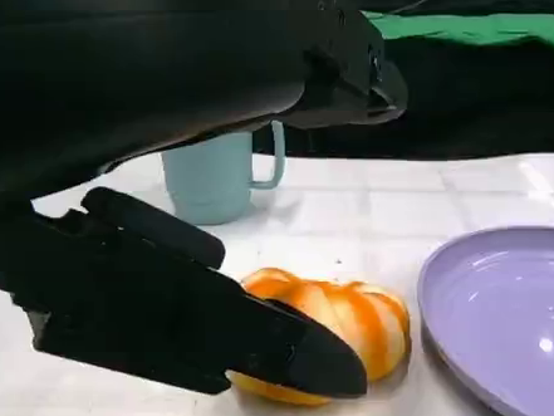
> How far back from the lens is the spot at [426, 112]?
798 millimeters
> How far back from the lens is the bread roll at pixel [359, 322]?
248 millimeters
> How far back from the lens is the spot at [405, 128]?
810 millimeters
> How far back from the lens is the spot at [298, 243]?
397 millimeters
